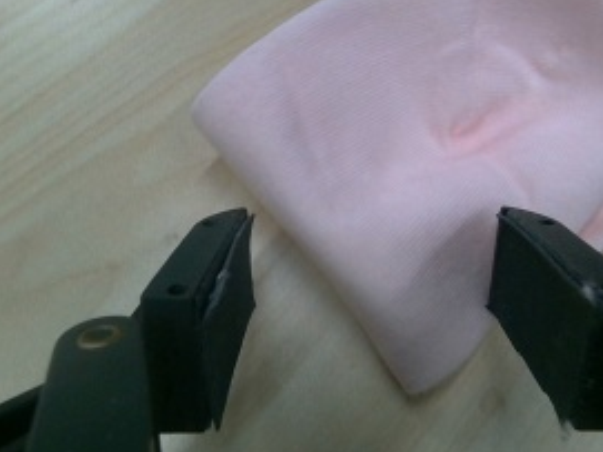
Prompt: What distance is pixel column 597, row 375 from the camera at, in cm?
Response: 6.7 cm

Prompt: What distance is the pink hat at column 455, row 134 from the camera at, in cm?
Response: 9.9 cm

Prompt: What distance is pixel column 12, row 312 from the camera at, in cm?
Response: 11.7 cm

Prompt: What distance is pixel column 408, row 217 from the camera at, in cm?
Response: 9.1 cm

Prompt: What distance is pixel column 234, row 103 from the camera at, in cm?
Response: 9.1 cm

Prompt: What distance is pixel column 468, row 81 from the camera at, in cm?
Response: 9.8 cm

